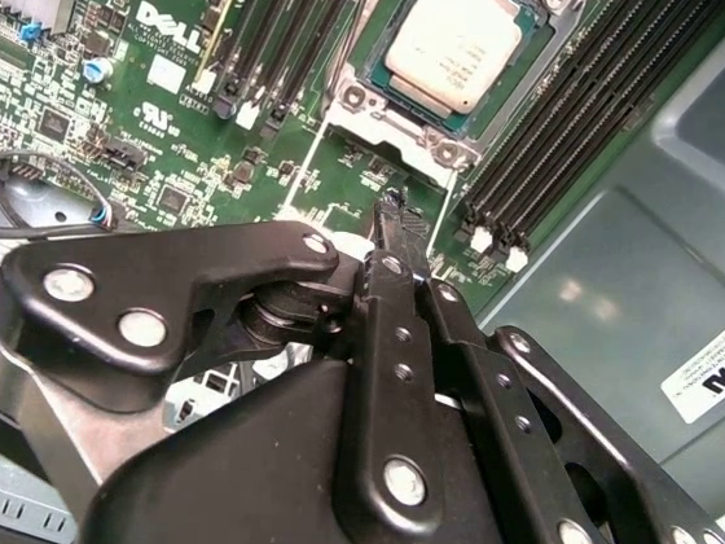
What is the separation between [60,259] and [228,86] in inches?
5.65

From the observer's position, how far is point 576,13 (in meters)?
0.194

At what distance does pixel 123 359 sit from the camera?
0.209 feet

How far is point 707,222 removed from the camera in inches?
6.77

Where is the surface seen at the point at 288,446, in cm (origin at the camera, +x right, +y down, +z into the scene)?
(-1.0, 2.3, 6.8)

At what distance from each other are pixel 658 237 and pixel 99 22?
229mm

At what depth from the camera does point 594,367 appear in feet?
0.618

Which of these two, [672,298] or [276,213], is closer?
[672,298]

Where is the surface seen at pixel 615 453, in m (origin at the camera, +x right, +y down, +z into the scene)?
(0.048, 0.034, 0.098)

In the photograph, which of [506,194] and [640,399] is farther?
[506,194]

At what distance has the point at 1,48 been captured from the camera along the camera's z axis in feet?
0.661

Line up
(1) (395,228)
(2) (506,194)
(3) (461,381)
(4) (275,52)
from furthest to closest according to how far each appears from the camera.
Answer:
(2) (506,194), (4) (275,52), (1) (395,228), (3) (461,381)

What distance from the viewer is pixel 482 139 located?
0.222 m

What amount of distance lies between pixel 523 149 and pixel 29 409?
0.206 metres

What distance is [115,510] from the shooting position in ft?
0.167

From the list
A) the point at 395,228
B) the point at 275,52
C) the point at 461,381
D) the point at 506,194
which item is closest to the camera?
the point at 461,381

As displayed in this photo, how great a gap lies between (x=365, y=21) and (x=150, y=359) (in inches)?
6.80

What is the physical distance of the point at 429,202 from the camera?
23.9 centimetres

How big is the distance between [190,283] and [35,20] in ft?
0.567

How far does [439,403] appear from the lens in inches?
3.79

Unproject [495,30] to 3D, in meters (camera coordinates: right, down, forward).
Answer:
(0.050, -0.092, 0.193)

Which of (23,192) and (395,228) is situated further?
(23,192)

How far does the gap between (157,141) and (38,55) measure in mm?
56
